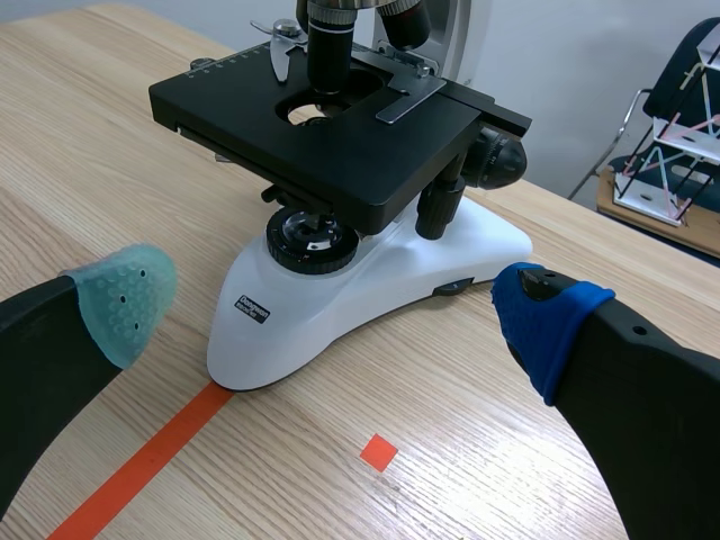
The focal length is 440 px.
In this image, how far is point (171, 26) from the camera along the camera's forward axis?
2.331ft

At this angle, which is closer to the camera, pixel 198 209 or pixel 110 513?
pixel 110 513

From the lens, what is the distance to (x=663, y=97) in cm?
107.8

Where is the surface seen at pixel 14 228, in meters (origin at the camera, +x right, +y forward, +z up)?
(-0.309, 0.380, 0.034)

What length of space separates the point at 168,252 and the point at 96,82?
333 mm

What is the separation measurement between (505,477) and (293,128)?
0.26 metres

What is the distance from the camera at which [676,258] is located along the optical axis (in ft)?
1.63

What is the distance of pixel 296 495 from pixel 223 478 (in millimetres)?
47

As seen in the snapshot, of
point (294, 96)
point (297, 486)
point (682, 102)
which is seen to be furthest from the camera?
point (682, 102)

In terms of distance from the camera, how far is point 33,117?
49.1cm

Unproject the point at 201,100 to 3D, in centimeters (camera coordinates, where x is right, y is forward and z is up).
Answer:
(-8.2, 21.6, 8.3)

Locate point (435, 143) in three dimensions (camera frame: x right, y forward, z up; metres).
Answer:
(0.035, 0.222, 0.063)

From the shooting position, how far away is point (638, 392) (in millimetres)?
75

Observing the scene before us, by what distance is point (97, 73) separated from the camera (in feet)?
1.89

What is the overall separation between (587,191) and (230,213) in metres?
1.35

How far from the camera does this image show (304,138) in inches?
8.16

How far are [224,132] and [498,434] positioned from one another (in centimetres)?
27.3

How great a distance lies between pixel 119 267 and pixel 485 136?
9.50 inches

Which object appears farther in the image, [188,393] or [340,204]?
[188,393]

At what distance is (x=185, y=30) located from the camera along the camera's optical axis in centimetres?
70.6

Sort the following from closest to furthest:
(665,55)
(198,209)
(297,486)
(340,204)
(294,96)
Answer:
(340,204)
(294,96)
(297,486)
(198,209)
(665,55)

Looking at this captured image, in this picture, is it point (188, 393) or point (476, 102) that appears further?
point (188, 393)

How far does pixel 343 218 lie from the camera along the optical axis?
0.646 feet
